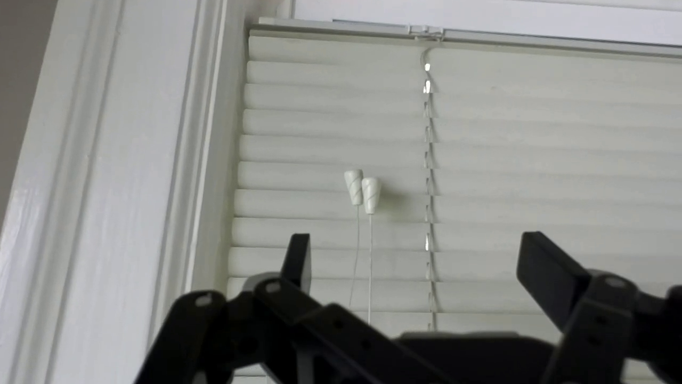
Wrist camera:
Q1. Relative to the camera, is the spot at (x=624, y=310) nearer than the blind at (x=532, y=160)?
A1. yes

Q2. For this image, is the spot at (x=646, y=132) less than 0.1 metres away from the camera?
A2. no

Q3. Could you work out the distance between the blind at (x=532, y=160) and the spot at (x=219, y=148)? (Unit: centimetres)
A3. Approximately 21.3 centimetres.

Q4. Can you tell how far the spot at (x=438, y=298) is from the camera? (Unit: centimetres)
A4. I'd estimate 25.0 centimetres.

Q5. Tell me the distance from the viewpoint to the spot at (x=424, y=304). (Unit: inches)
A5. 9.8 inches.

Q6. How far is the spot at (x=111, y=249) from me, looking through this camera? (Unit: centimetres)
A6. Roughly 21.7 centimetres from the viewpoint.

